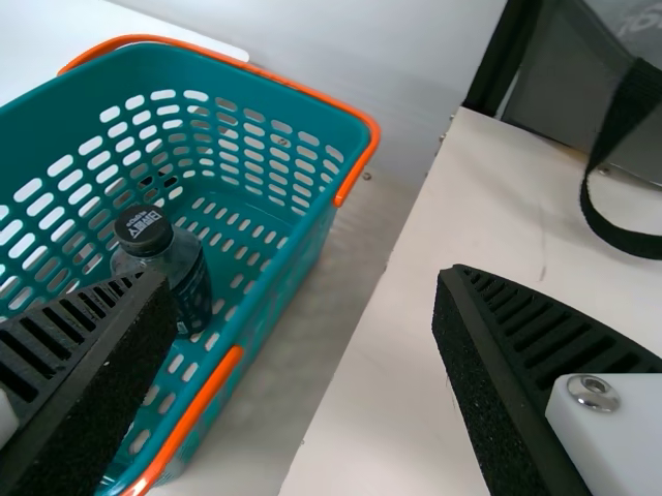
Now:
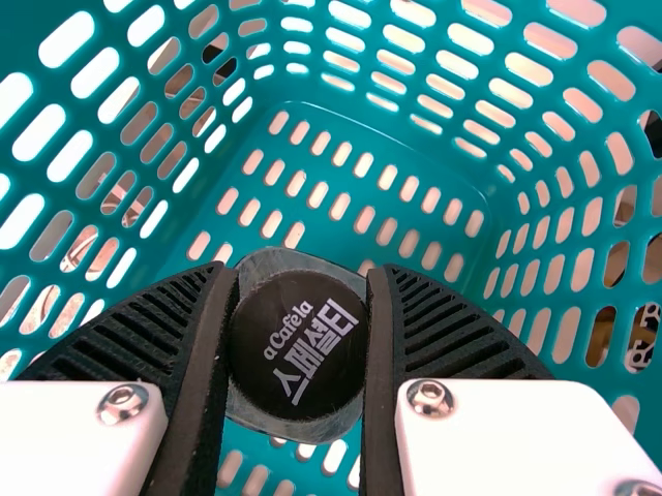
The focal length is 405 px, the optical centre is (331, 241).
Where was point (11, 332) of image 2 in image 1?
[32, 274]
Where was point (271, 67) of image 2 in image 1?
[193, 171]
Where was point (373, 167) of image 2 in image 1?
[250, 226]
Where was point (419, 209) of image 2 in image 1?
[274, 247]
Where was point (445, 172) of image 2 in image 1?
[292, 228]
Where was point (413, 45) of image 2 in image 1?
[259, 158]
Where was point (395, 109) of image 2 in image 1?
[260, 193]
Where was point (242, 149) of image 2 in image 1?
[175, 215]
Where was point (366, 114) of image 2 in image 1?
[247, 197]
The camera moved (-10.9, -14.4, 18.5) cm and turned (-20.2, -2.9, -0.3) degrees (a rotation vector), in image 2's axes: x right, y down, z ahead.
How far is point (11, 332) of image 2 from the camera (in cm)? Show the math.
In image 1: (32, 274)
Lens distortion: small
Corrected for the turn = (32, 274) rotated by (20.2, 2.9, 0.3) degrees = (53, 128)
Parallax in y = 128 - 332 = -204 px
Pixels from centre = 128 - 241 = -113 px
Depth = (focal length · move down - pixels from centre · move ahead) / parallax = (405 · (-14.4) - (-113) · 18.5) / (-204) = (-5832 - (-2090.5)) / (-204) = -3741.5 / (-204) = 18.3 cm
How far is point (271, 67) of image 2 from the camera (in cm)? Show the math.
In image 1: (193, 171)
Lens distortion: small
Corrected for the turn = (193, 171) rotated by (20.2, 2.9, 0.3) degrees = (199, 9)
Parallax in x = 199 - 271 = -72 px
Pixels from centre = 199 - 331 = -132 px
Depth = (focal length · move right - pixels from centre · move ahead) / parallax = (405 · (-10.9) - (-132) · 18.5) / (-72) = (-4414.5 - (-2442)) / (-72) = -1972.5 / (-72) = 27.4 cm
